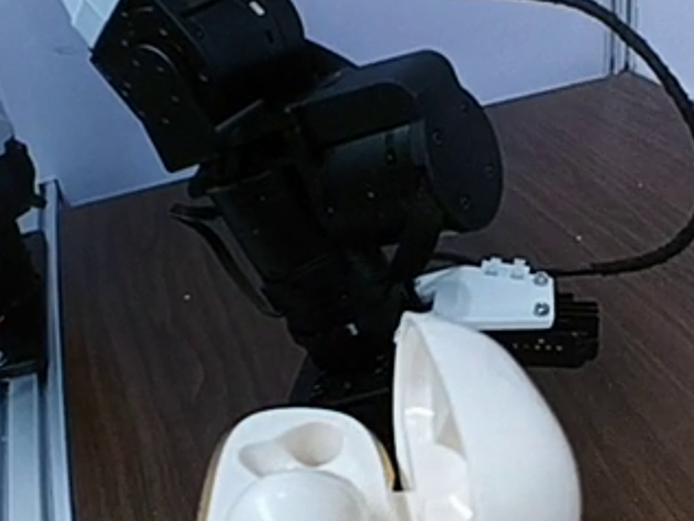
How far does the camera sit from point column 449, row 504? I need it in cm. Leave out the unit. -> 8.0
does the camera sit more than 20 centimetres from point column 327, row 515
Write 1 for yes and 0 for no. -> 0
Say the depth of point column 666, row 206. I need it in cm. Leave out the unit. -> 61.1
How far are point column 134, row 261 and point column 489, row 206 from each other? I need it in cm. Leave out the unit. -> 40.2
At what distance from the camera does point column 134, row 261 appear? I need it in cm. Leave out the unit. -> 61.6
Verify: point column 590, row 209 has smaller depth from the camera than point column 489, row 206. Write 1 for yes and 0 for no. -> 0
